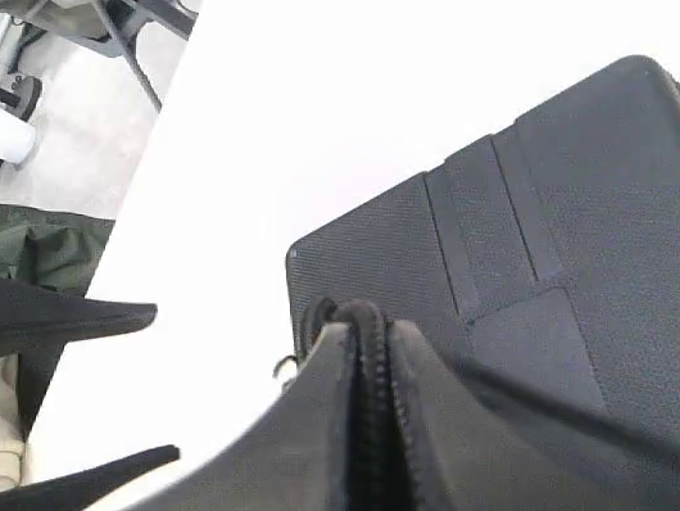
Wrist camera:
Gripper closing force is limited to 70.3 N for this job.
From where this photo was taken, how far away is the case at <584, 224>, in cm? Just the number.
25.1

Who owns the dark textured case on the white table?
Can't tell from the photo.

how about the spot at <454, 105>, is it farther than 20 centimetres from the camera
yes

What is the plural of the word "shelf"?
The plural of "shelf" is "shelves".

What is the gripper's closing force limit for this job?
The closing force limit is 70.3 N.

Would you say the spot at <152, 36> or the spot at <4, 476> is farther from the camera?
spot at <152, 36>

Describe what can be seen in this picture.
A dark grey textured case lies on a white tabletop, with a blurry dark item with a zipper close to the camera. Two black gripper fingers reach in from the left. Beyond the table's edge there is a pale floor, some dark green fabric and parts of grey metal equipment or furniture.

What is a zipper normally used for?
It is used to open and close things such as bags, pouches and clothes.

